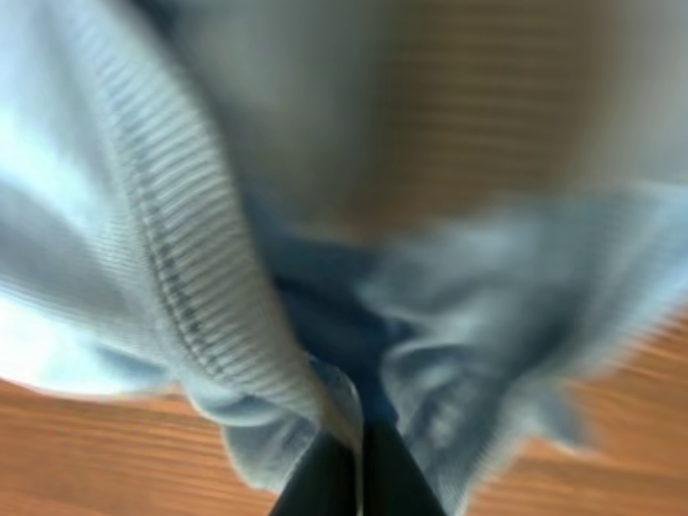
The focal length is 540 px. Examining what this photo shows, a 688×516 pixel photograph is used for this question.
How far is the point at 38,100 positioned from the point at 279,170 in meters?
0.067

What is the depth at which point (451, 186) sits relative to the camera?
0.486 feet

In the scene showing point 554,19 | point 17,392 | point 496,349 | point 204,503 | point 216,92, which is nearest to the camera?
point 554,19

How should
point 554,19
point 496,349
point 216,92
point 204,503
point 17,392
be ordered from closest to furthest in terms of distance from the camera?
point 554,19, point 216,92, point 496,349, point 17,392, point 204,503

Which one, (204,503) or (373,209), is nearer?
(373,209)

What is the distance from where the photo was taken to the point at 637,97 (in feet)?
0.421

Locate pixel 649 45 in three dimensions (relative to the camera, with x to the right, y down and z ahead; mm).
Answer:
(71, -50, 122)

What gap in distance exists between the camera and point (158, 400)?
0.219 m

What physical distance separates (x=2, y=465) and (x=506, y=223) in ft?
0.865

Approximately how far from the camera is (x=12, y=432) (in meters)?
0.248

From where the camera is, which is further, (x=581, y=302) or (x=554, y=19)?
(x=581, y=302)

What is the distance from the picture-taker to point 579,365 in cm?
17.3

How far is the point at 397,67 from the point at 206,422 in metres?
0.159

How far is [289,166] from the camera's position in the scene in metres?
0.153

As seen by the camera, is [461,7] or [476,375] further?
[476,375]

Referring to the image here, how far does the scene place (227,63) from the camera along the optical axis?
140mm

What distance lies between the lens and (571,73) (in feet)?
0.420

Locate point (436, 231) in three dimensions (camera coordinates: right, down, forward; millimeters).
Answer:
(27, -8, 155)

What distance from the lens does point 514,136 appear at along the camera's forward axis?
0.138 meters

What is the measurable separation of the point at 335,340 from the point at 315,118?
0.066 meters

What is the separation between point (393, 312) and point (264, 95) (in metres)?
0.073

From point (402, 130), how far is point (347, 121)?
0.015 meters

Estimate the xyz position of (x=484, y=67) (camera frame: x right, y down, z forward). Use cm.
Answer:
(3.5, -4.7, 13.0)
